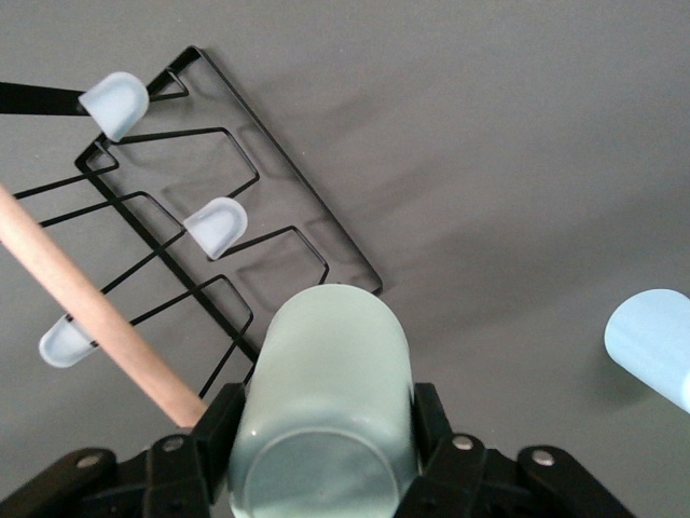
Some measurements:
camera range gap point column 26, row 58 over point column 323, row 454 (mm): 187
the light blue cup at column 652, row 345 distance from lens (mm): 302
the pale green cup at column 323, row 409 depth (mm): 114
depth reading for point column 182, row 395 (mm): 163
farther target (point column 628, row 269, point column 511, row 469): point column 628, row 269
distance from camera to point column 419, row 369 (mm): 367
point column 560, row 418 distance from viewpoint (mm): 377
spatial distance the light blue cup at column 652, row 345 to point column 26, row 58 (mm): 501
